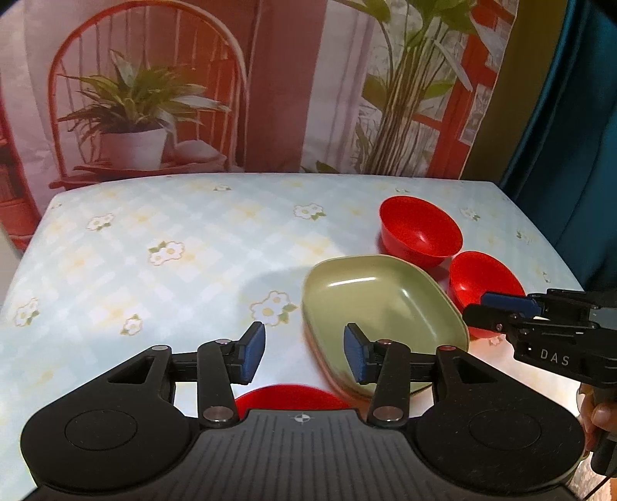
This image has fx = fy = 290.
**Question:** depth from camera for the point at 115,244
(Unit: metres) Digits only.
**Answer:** 0.294

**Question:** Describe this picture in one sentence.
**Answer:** A black gripper reaches over a table with a pale olive tub and several red bowls or cups on it, while a second gripper is held at the right and plants show in the background.

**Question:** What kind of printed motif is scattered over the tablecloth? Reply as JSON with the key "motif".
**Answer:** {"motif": "flowers"}

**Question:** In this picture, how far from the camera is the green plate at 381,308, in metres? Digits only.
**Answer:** 0.263

